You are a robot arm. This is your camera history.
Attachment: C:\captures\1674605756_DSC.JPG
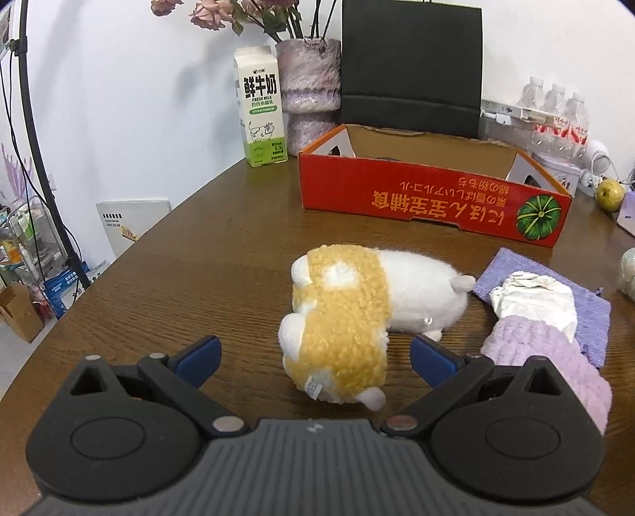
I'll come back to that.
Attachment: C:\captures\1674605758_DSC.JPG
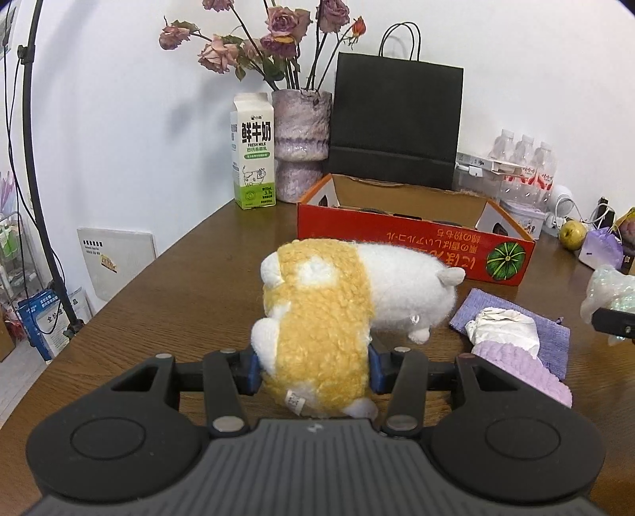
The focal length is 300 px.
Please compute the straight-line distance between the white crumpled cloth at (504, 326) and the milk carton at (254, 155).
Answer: Just about 490 mm.
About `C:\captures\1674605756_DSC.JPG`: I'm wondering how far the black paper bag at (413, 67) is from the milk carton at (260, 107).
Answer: Approximately 278 mm.
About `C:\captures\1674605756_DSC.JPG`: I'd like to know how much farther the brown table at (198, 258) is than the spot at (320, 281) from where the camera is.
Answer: Roughly 129 mm.
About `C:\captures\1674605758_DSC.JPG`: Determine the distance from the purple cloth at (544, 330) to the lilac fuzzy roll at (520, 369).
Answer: About 141 mm.
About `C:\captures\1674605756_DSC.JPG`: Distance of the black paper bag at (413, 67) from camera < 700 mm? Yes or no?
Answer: Yes
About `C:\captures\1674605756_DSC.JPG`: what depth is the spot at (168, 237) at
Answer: 325 mm.
